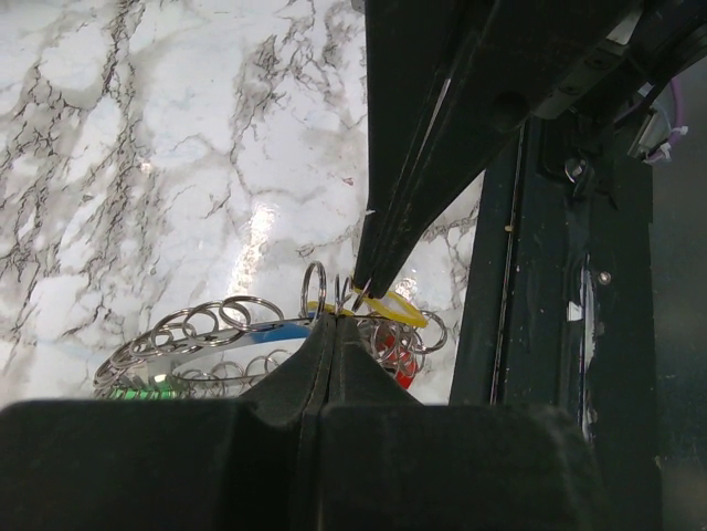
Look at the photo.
**How much farther from the camera is point column 181, row 196 than point column 432, row 187, in centimetres?**
Approximately 19.3 cm

**How much farther from the camera is point column 264, row 267 than point column 286, row 431, in centimetres?**
Approximately 25.5 cm

**How much farther from the camera is point column 537, row 227 than point column 322, row 351, in centimetres?**
Approximately 25.4 cm

**Depth to point column 38, row 126, please. In centimetres, please.**
Approximately 30.0 cm

**distance from point column 181, row 196 to point column 537, row 227, in centimetres?**
Approximately 28.1 cm

